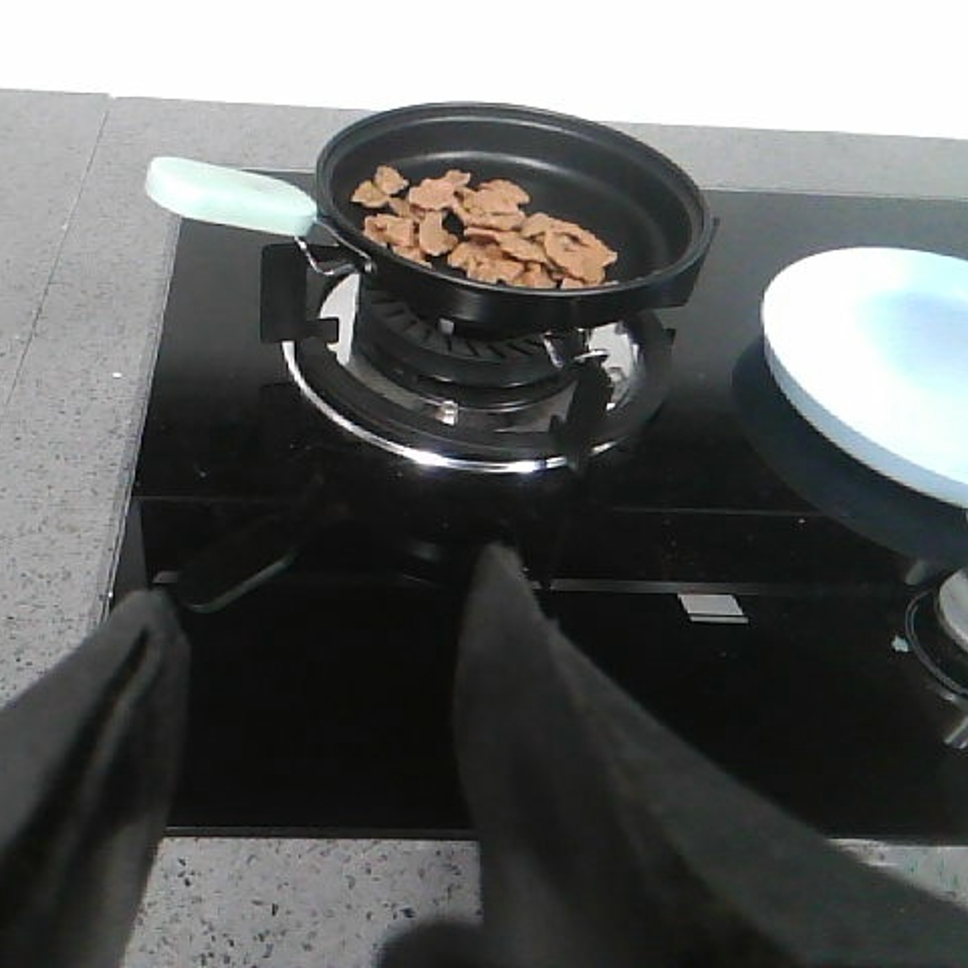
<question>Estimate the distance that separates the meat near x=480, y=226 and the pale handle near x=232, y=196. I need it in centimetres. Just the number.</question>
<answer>12.6</answer>
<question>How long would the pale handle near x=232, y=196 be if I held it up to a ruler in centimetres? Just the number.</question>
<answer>6.1</answer>
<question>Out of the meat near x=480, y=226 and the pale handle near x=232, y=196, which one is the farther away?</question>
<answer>meat</answer>
